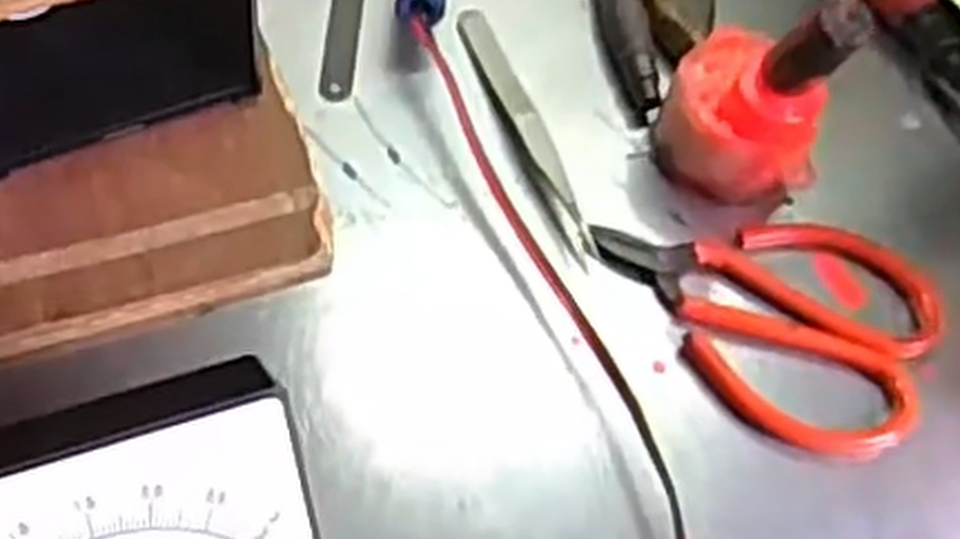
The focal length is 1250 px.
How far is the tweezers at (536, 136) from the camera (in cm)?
42.7
